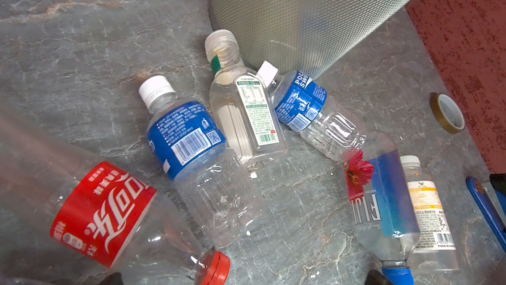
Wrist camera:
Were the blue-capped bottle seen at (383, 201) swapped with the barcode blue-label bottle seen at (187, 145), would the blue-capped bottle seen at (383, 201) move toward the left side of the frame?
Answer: yes
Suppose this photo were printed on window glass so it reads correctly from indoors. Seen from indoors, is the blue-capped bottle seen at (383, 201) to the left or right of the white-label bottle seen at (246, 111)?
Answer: right
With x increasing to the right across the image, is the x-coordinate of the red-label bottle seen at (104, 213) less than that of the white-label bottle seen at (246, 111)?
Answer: yes
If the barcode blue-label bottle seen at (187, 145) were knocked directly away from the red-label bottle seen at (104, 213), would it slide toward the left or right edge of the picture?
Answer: right
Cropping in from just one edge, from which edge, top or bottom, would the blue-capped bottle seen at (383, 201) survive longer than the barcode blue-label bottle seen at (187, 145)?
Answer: top
